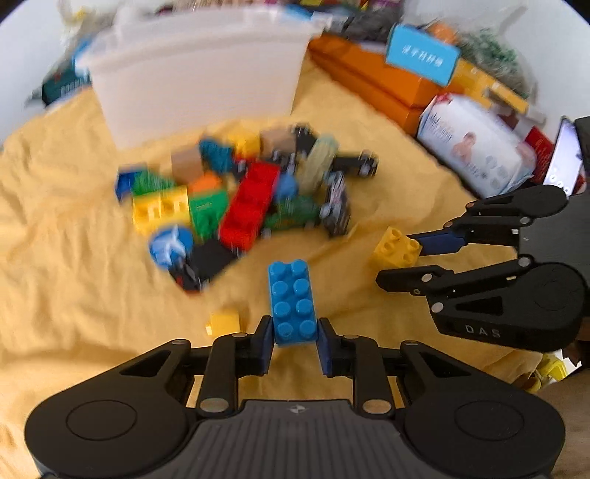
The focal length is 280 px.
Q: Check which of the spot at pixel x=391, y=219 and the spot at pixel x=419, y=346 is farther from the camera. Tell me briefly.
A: The spot at pixel x=391, y=219 is the farther one.
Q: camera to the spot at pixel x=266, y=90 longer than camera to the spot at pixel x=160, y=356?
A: yes
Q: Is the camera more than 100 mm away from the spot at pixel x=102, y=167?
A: yes
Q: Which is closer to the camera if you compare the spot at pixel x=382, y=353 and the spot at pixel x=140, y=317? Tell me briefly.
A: The spot at pixel x=382, y=353, it seems.
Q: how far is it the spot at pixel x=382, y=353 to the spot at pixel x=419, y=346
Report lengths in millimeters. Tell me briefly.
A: Best guess: 14 mm.
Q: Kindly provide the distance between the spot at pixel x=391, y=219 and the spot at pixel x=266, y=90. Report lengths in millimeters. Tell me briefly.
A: I'd say 212 mm.
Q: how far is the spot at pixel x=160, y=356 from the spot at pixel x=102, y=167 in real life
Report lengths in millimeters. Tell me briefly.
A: I get 287 mm.
